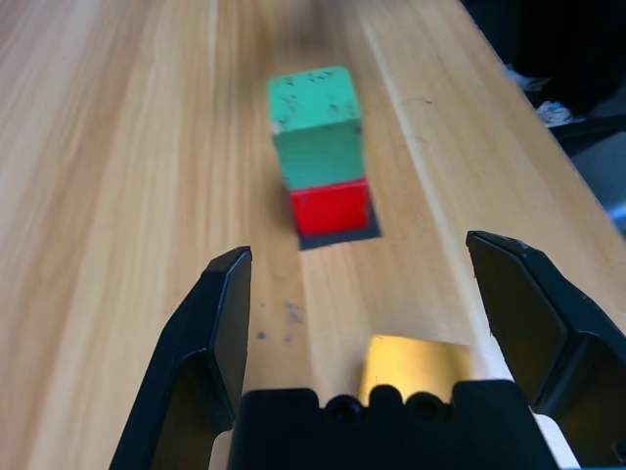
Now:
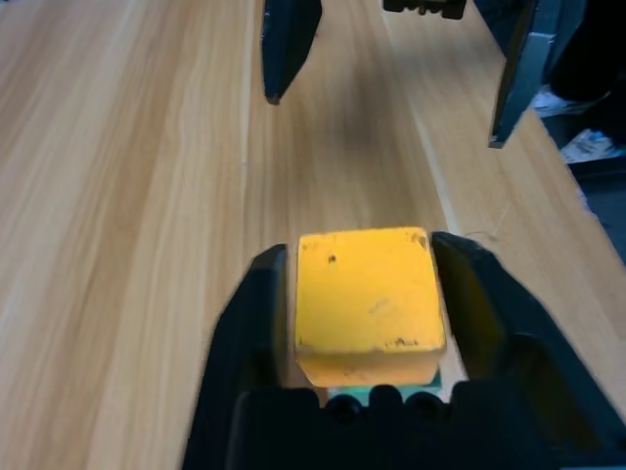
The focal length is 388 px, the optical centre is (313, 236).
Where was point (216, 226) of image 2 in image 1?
[187, 114]
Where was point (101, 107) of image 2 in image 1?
[78, 37]
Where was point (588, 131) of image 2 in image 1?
[547, 103]
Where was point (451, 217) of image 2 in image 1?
[393, 90]
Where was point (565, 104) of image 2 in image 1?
[528, 81]
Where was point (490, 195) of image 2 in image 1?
[427, 73]
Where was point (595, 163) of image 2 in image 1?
[555, 128]
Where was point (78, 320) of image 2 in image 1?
[62, 191]
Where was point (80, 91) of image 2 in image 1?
[58, 27]
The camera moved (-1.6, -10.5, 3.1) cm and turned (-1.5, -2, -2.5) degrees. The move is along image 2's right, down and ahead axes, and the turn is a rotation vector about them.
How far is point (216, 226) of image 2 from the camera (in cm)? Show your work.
Same point in image 1: (187, 114)
Lens distortion: small
Corrected for the turn = (187, 114) rotated by (1.5, 2, 2.5) degrees = (206, 99)
Shift in y = 99 − 226 = -127 px
Pixels from centre = 99 − 236 = -137 px
Depth = (focal length × move down − pixels from centre × move ahead) ÷ shift = (388 × (-10.5) − (-137) × 3.1) ÷ (-127) = (-4074 − (-424.7)) ÷ (-127) = -3649.3 ÷ (-127) = 28.7 cm
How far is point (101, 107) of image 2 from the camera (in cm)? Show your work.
Same point in image 1: (78, 37)
Lens distortion: small
Corrected for the turn = (78, 37) rotated by (1.5, 2, 2.5) degrees = (102, 18)
Shift in y = 18 − 107 = -89 px
Pixels from centre = 18 − 236 = -218 px
Depth = (focal length × move down − pixels from centre × move ahead) ÷ shift = (388 × (-10.5) − (-218) × 3.1) ÷ (-89) = (-4074 − (-675.8)) ÷ (-89) = -3398.2 ÷ (-89) = 38.2 cm
